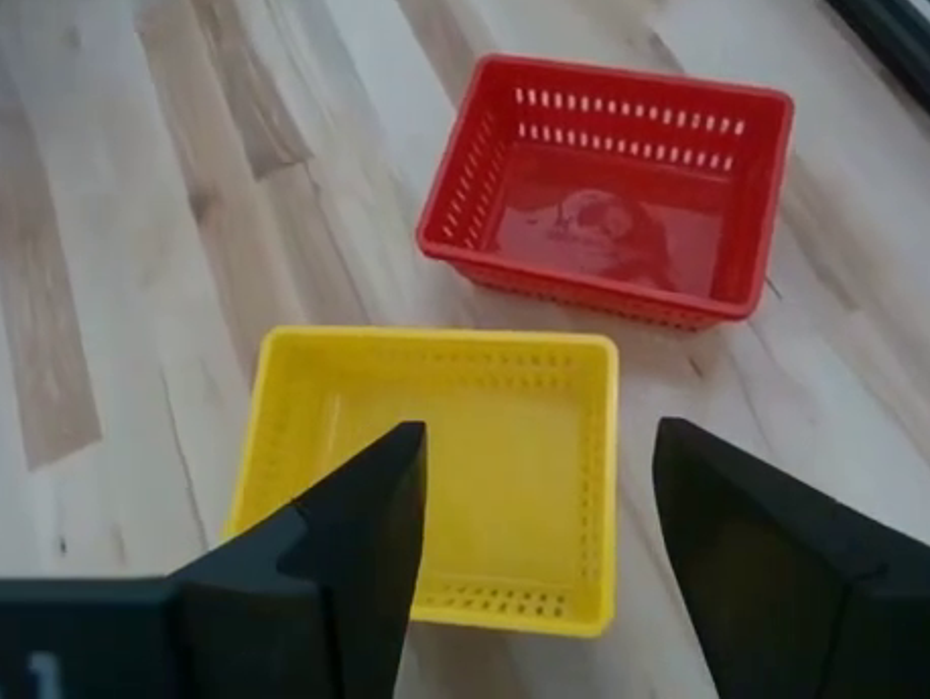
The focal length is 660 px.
Please tell me the depth of the yellow basket at (508, 393) as seen from the camera.
A) 198 mm
B) 329 mm
Answer: B
How far do I need to slide sideways to line up with the red basket at (604, 200)?
A) 63 mm to the left
B) 63 mm to the right
Answer: B
From the tips of the fingers, how far forward along the approach axis is the red basket at (604, 200)?
A) 271 mm
B) 184 mm
C) 587 mm
D) 399 mm
Answer: A
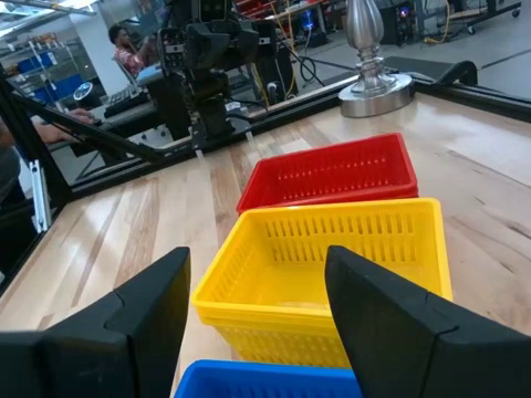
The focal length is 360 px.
Please tell me the depth of the yellow basket at (273, 263) as seen from the camera.
A) 77 mm
B) 335 mm
C) 206 mm
D) 126 mm
Answer: B
How far do I need to slide sideways to line up with the red basket at (357, 170)?
A) 137 mm to the left
B) 137 mm to the right
Answer: B
From the tips of the fingers, how far forward along the approach axis is the blue basket at (217, 379)?
A) 477 mm
B) 220 mm
C) 47 mm
D) 101 mm
Answer: C
